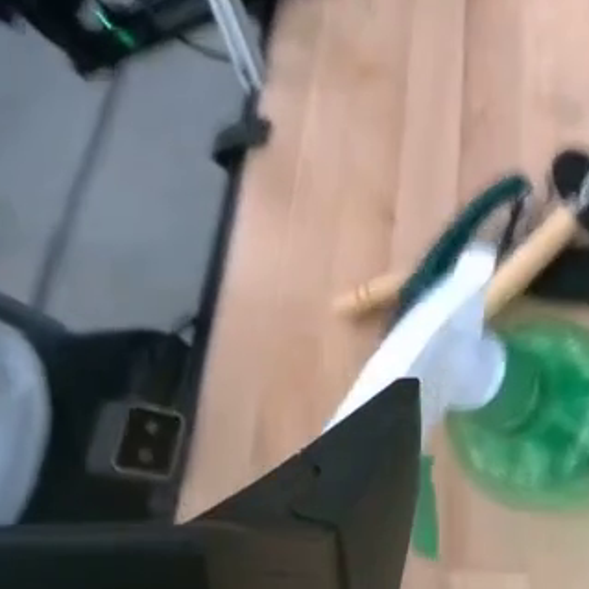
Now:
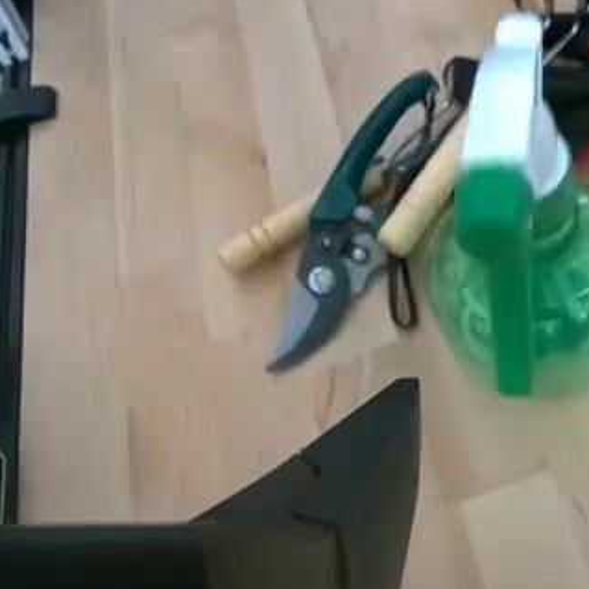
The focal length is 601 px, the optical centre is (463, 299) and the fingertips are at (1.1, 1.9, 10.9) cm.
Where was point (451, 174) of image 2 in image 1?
[517, 280]
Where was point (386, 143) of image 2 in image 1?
[472, 237]
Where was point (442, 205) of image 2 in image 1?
[507, 303]
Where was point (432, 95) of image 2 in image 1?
[522, 198]
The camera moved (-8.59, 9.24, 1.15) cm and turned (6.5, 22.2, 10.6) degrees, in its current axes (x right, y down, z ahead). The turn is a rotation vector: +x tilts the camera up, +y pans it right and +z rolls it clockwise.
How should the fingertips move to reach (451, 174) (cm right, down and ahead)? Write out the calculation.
Same point in image 1: (517, 280)
Lens distortion: small
With the camera's turn undone = (517, 280) rotated by (-6.5, -22.2, -10.6) degrees = (281, 362)
Parallax in y = 362 - 174 = 188 px
Pixels from centre = 362 - 299 = 63 px
Depth = (focal length · move down - pixels from centre · move ahead) / parallax = (601 · 9.24 - 63 · 1.15) / 188 = (5553.24 - 72.45) / 188 = 5480.79 / 188 = 29.2 cm
Right of the camera = (x - centre x) · depth / focal length = (451 - 463) · 29.2 / 601 = -0.6 cm
Down from the camera = (y - centre y) · depth / focal length = (174 - 299) · 29.2 / 601 = -6.1 cm
Offset = (right, down, depth) - fingertips = (-0.6, -6.1, 29.2) - (1.1, 1.9, 10.9) = (-1.7, -8.0, 18.3) cm
Between the fingers? no
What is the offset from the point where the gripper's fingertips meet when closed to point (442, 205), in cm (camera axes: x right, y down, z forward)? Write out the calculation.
Same point in image 1: (507, 303)
Lens distortion: small
With the camera's turn undone = (507, 303) rotated by (-6.5, -22.2, -10.6) degrees = (275, 388)
Parallax in y = 388 - 205 = 183 px
Pixels from centre = 388 - 299 = 89 px
Depth = (focal length · move down - pixels from centre · move ahead) / parallax = (601 · 9.24 - 89 · 1.15) / 183 = (5553.24 - 102.35) / 183 = 5450.89 / 183 = 29.8 cm
Right of the camera = (x - centre x) · depth / focal length = (442 - 463) · 29.8 / 601 = -1.0 cm
Down from the camera = (y - centre y) · depth / focal length = (205 - 299) · 29.8 / 601 = -4.7 cm
Offset = (right, down, depth) - fingertips = (-1.0, -4.7, 29.8) - (1.1, 1.9, 10.9) = (-2.1, -6.6, 18.9) cm
Between the fingers? no
